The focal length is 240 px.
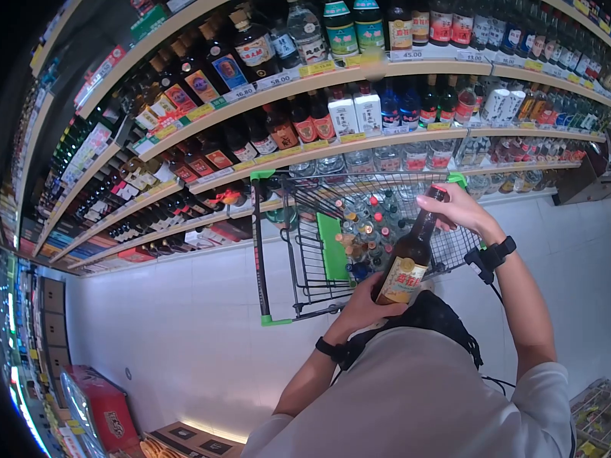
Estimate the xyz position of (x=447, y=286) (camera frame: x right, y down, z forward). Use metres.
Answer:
(0.888, 0.364, 1.268)

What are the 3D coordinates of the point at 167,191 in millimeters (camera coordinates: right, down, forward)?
(-706, -195, 1042)

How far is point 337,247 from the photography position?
0.941 m

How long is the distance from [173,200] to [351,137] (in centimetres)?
100.8

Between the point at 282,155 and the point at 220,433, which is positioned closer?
the point at 282,155

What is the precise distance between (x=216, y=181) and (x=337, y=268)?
64.5 cm

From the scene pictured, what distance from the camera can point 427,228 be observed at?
1.205ft

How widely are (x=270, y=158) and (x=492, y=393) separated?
943 mm

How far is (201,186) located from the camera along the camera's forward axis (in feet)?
3.339

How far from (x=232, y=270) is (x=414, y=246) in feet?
5.668

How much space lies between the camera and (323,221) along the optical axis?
3.079ft

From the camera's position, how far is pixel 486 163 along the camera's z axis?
941 millimetres

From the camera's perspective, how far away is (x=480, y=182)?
1129 mm

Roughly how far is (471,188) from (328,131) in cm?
99.4

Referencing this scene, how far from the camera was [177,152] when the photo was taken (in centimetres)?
85.9

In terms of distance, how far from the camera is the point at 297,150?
84.7 cm

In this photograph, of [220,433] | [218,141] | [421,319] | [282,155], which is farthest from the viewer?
[220,433]

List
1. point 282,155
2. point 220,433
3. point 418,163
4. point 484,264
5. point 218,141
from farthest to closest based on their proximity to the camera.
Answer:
point 220,433
point 418,163
point 282,155
point 218,141
point 484,264

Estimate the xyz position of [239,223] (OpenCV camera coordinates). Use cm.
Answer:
(-43.6, -4.1, 151.8)

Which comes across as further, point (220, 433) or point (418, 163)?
point (220, 433)

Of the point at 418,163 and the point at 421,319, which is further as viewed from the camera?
the point at 418,163

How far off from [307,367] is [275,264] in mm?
1176

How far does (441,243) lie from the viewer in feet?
3.202
